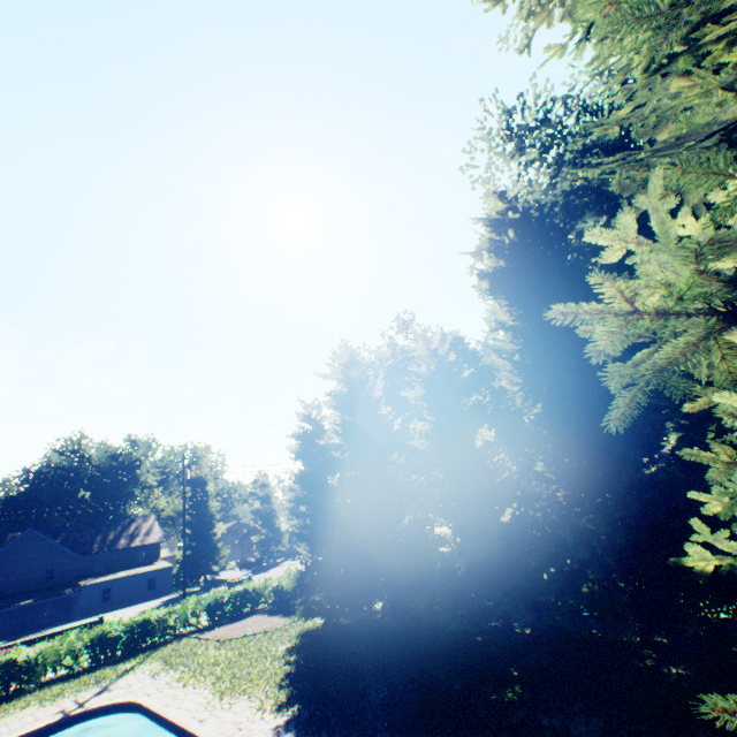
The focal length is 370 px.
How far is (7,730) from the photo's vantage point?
13.8 m

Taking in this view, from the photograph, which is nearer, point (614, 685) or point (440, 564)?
point (614, 685)

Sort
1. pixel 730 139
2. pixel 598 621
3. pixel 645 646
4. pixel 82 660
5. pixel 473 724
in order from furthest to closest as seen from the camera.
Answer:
pixel 82 660 → pixel 598 621 → pixel 645 646 → pixel 473 724 → pixel 730 139

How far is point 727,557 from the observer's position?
18.1 feet

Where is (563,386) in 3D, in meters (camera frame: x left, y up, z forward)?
(-6.15, -0.56, 11.60)

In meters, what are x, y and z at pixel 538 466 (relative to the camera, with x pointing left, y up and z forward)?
(-6.13, -3.55, 13.30)

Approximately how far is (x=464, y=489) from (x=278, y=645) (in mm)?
12098

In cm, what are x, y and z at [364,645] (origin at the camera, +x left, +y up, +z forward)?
(17, -1147, 1527)

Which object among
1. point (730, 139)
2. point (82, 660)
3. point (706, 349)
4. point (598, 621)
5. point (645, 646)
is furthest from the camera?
point (82, 660)

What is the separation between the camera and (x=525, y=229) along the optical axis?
13641 mm

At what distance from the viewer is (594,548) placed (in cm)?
995

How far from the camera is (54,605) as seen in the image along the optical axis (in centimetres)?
4538

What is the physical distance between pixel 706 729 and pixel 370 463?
13185 mm

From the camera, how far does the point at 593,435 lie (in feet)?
35.4

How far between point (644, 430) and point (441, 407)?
23.5 feet

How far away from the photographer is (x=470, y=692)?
1002cm

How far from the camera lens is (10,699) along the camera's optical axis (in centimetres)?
1747

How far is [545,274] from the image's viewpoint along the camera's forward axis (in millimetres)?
13031

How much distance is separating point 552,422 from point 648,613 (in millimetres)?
5184

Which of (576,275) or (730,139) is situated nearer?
(730,139)

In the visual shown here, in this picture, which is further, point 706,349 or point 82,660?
point 82,660

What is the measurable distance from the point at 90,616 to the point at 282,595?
109 feet

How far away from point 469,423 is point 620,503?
5.46 meters
